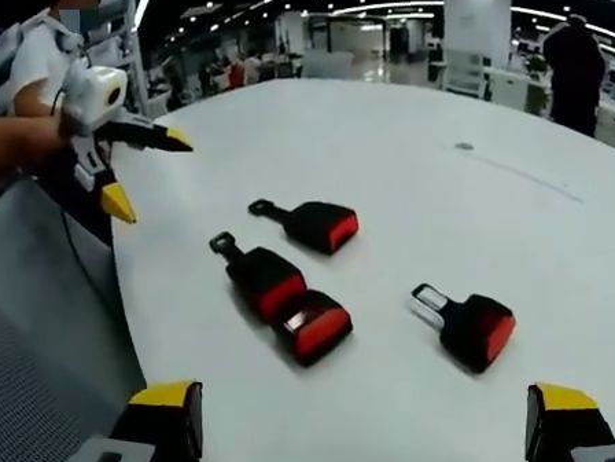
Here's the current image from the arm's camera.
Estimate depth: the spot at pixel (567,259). Around 23.8 cm
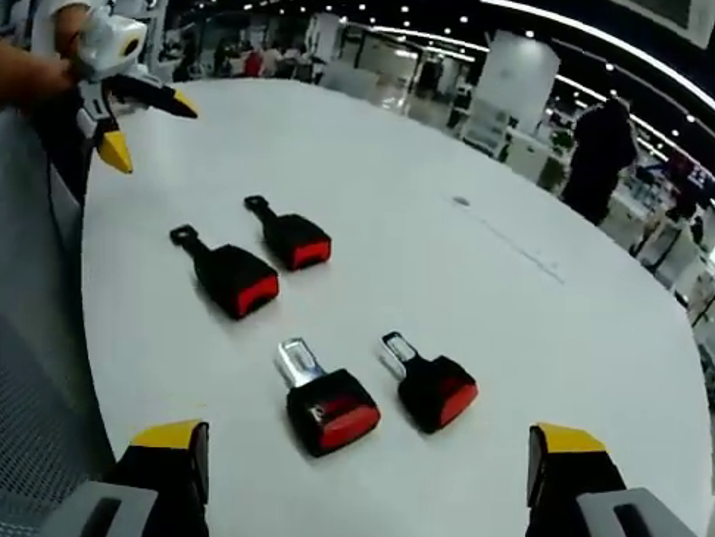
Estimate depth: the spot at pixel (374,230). Around 43.1 cm
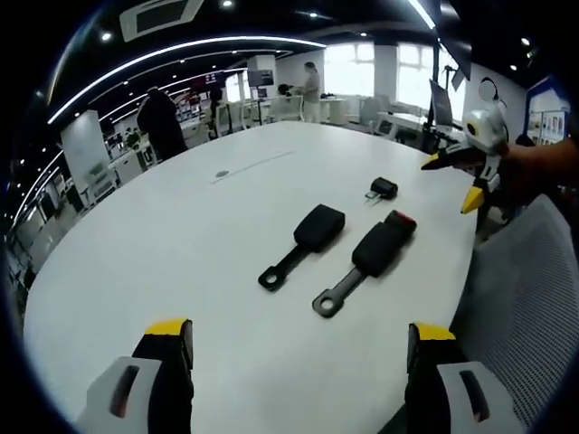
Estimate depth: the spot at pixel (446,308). Around 18.2 cm
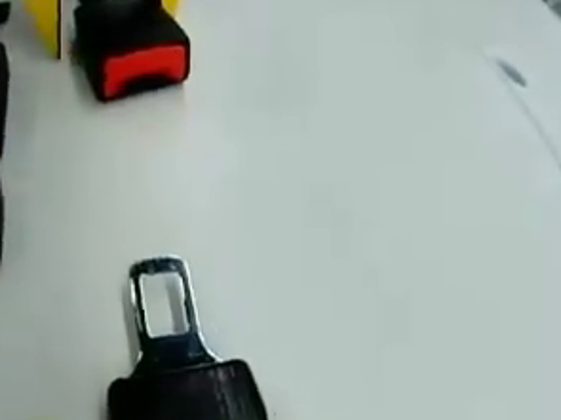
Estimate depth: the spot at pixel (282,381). Around 15.1 cm
